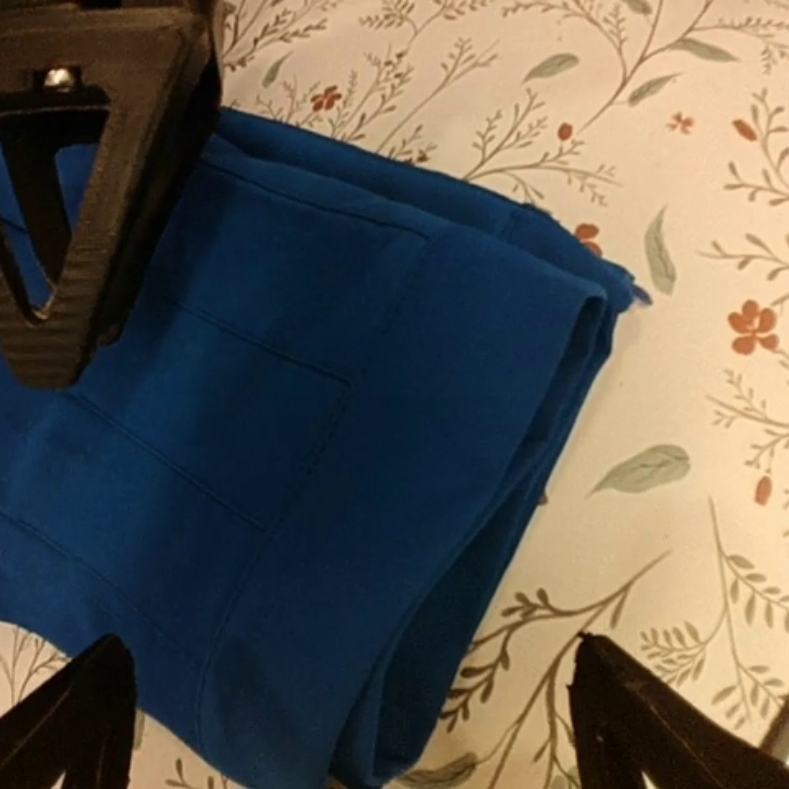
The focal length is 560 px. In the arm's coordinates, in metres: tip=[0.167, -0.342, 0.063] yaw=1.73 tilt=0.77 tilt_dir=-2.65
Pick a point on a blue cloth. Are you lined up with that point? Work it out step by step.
Blue cloth: pixel (193, 497)
Where the gripper would land if lowered vertically: (377, 653)
Gap right in the picture ≈ -0.057 m
Gap up in the picture ≈ 0.036 m
Picture right, in the arm's axes = (cos(yaw), sin(yaw)) = (cos(1.73), sin(1.73)) = (-0.159, 0.987)
Picture up, in the arm's axes = (-sin(yaw), cos(yaw)) = (-0.987, -0.159)
Move = gap right * picture right + gap up * picture up = -0.057 * (-0.159, 0.987) + 0.036 * (-0.987, -0.159) = (-0.026, -0.062) m
Goal = tip + move = (0.167, -0.342) + (-0.026, -0.062) = (0.141, -0.404) m
Distance to move = sqrt((-0.026)^2 + (-0.062)^2) = 0.067 m
Lined up (within 0.02 m)? 0.067 >= 0.02, so no
